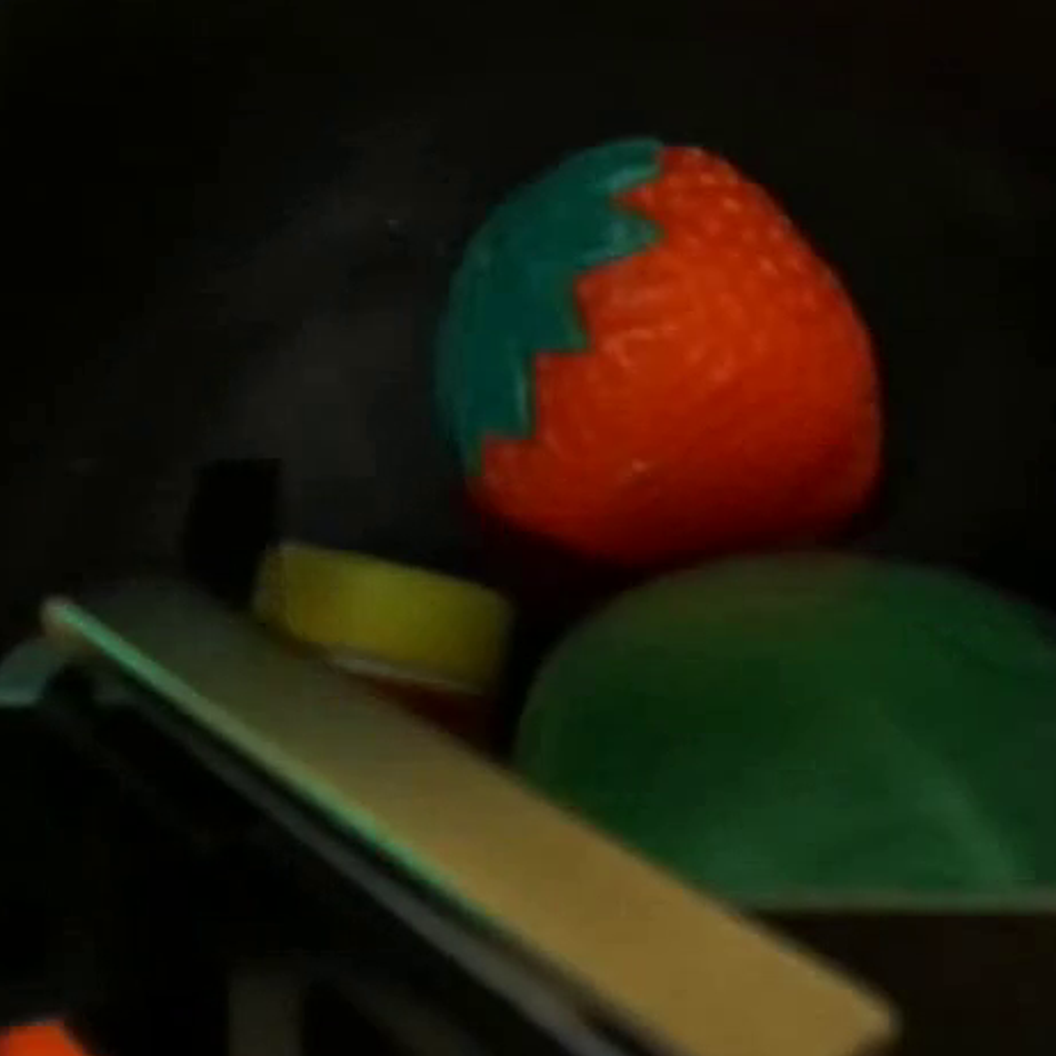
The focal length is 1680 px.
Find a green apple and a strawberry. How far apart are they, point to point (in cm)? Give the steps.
Green apple: pixel (894, 722), depth ≈ 14.3 cm
Strawberry: pixel (686, 367), depth ≈ 17.3 cm
Difference across the image ≈ 3.1 cm
Depth difference = 17.3 - 14.3 = 3.0 cm
Distance = √(difference across the image² + depth difference²) = √(3.1² + 3.0²) = 4.3 cm
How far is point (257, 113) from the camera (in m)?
0.173
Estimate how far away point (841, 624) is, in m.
0.154
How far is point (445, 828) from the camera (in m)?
0.089
